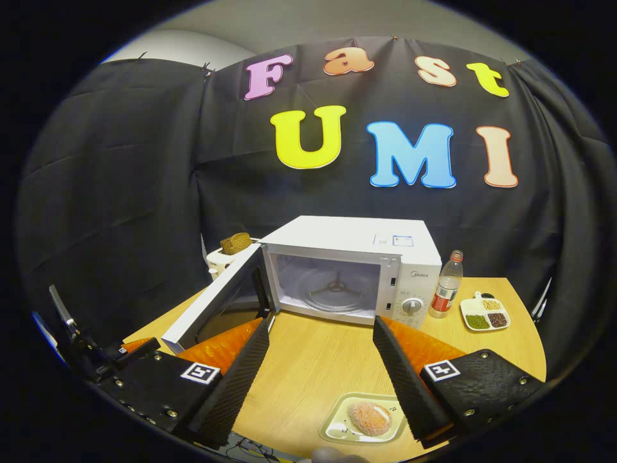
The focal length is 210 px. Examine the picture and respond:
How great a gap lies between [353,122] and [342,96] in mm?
158

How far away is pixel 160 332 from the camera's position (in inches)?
17.09

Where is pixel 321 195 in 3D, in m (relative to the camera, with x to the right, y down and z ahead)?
(0.053, -0.165, 0.824)

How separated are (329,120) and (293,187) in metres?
0.36

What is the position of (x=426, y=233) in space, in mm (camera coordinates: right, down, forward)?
(301, 5, 466)

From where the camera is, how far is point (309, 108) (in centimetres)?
73.6

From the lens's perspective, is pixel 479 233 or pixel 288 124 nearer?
pixel 479 233

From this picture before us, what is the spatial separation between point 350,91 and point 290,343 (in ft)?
3.34

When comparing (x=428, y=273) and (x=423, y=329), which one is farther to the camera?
(x=423, y=329)

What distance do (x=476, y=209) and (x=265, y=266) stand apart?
78.0 cm

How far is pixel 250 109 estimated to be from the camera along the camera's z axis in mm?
820

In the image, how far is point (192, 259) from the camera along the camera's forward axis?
98.2 cm

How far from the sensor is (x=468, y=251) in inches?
25.02

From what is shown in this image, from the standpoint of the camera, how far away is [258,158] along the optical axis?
870 mm

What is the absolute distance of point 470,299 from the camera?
17.53 inches

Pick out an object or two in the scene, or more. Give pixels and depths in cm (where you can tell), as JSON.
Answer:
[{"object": "divided dish", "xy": [484, 314], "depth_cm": 36.8}, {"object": "door", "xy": [215, 302]}, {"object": "food", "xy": [371, 418]}, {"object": "bottle", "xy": [447, 286], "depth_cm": 41.3}]

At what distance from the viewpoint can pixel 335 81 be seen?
2.169 feet

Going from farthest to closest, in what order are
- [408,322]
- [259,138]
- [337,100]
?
[259,138]
[337,100]
[408,322]
